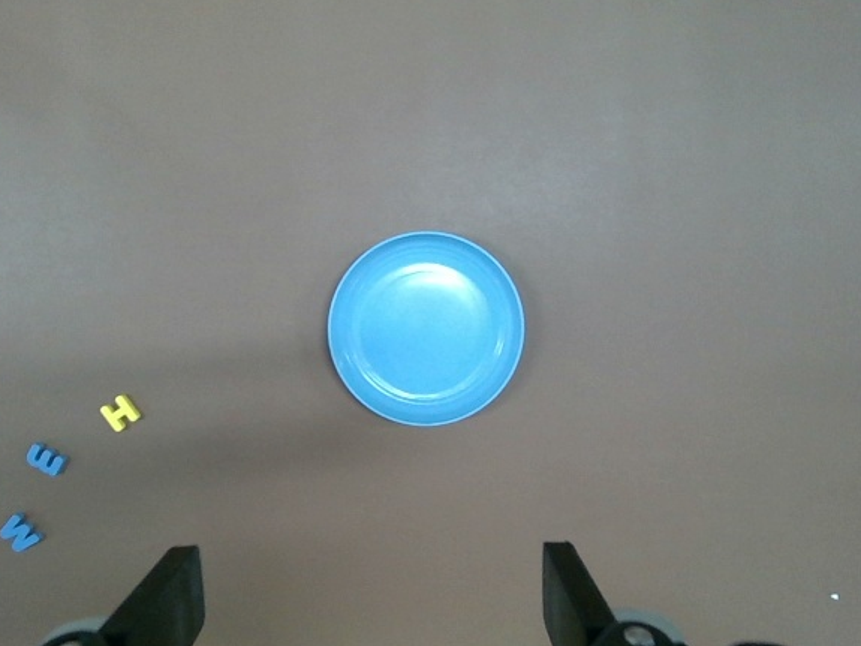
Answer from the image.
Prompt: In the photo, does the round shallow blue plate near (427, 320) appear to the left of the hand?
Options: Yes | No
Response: No

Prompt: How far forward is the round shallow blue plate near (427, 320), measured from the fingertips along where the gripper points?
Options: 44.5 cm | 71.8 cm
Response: 44.5 cm

